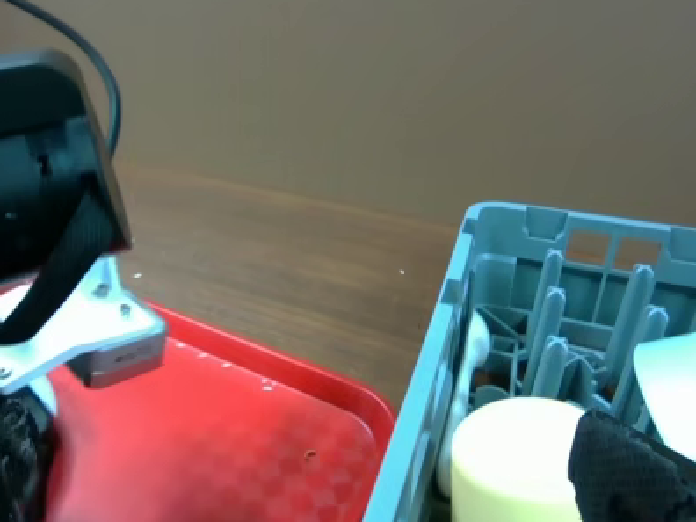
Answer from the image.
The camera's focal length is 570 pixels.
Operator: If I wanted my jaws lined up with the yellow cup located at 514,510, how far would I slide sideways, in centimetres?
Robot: 7.0 centimetres right.
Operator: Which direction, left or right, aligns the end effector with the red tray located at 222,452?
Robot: Left.
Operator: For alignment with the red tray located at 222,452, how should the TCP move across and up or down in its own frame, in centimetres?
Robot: 4.7 centimetres left and 18.6 centimetres down.
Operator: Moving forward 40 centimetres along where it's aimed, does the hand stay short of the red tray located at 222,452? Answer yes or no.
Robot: No.
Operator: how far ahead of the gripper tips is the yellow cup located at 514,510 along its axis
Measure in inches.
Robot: 2.3 inches.
